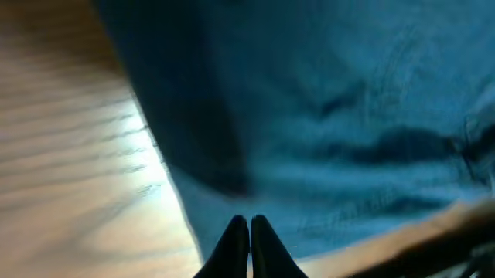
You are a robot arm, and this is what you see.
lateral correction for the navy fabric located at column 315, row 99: Right.
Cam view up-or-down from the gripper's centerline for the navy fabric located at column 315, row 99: Up.
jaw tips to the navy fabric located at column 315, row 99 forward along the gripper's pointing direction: 6.1 cm.
